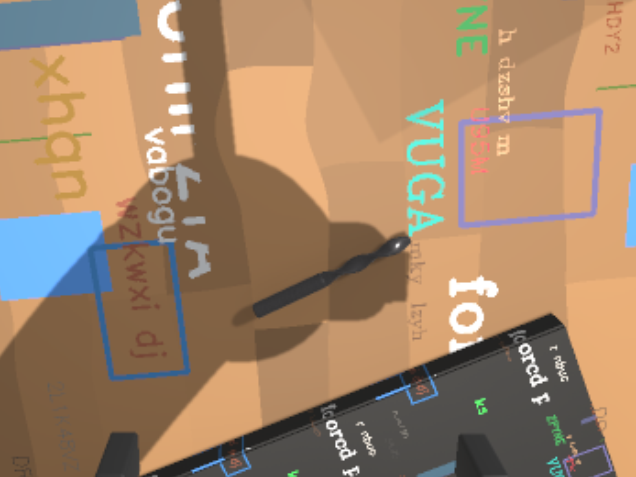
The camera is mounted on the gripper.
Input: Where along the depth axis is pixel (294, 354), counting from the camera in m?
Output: 0.246
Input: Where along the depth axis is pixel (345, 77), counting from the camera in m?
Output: 0.214
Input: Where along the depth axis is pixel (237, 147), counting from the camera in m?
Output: 0.217
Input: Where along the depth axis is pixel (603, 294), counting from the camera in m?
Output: 0.252
